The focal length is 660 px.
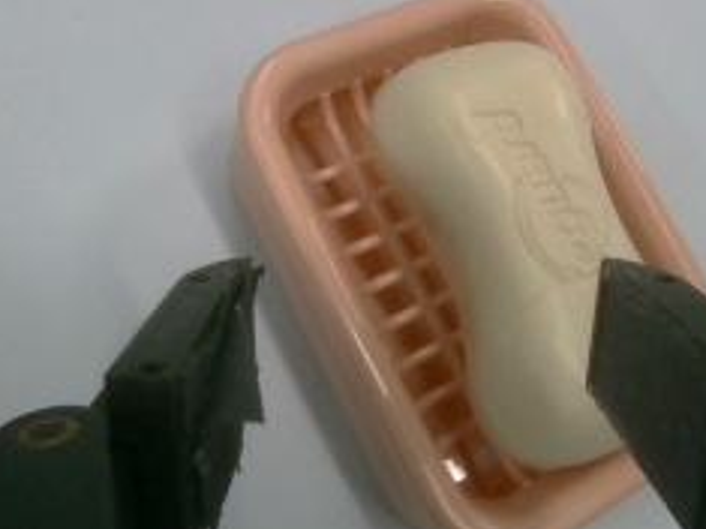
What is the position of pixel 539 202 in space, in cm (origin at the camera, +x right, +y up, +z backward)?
(4.1, 1.4, -14.4)

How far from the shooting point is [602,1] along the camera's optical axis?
0.676 feet

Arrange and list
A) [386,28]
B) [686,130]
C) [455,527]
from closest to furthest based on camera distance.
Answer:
[455,527] < [386,28] < [686,130]

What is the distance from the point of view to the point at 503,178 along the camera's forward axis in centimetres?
14.3

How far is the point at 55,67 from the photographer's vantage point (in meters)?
0.170

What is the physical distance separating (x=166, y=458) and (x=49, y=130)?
0.127 m

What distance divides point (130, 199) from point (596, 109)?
123 millimetres

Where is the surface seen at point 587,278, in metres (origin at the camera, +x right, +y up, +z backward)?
(0.052, -0.003, -0.143)

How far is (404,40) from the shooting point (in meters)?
0.161

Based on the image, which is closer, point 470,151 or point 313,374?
point 470,151

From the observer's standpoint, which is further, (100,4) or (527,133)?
(100,4)

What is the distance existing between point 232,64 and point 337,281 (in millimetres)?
77

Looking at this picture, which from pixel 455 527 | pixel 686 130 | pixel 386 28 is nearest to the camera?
pixel 455 527

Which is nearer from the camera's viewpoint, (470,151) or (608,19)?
(470,151)

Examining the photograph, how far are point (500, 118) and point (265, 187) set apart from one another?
5.5 cm

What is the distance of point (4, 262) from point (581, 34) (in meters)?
0.177

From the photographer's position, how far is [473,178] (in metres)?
0.143

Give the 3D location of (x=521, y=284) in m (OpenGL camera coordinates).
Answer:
(0.037, -0.004, -0.141)

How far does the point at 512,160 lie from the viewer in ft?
0.474

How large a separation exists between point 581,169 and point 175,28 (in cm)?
11.3

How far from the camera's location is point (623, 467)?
142mm

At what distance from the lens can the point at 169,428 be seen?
0.067 m

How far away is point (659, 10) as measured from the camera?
210mm
